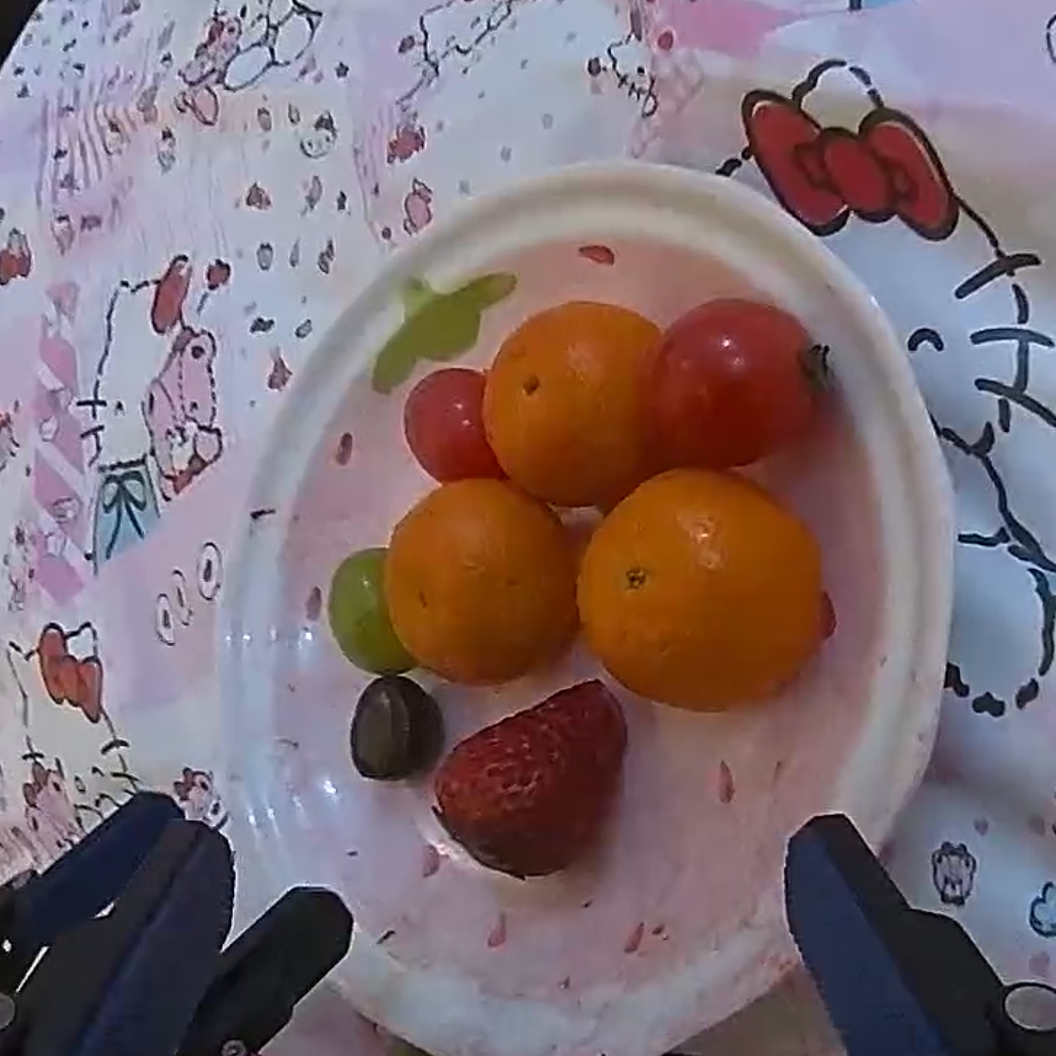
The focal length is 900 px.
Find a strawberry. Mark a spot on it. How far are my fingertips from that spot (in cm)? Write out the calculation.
Where the fingertips would meet: at (514, 843), depth ≈ 12.9 cm
Strawberry: at (524, 787), depth ≈ 17.4 cm
Ahead = object depth - fingertip depth = 17.4 - 12.9 = 4.5 cm
Right of the fingertips ≈ 0.2 cm
Down from the fingertips ≈ 0.1 cm
Total distance = √(ahead² + right² + down²) = √(4.5² + 0.2² + 0.1²) = 4.5 cm
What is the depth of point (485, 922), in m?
0.198
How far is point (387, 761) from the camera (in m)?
0.219
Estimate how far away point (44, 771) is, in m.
0.351
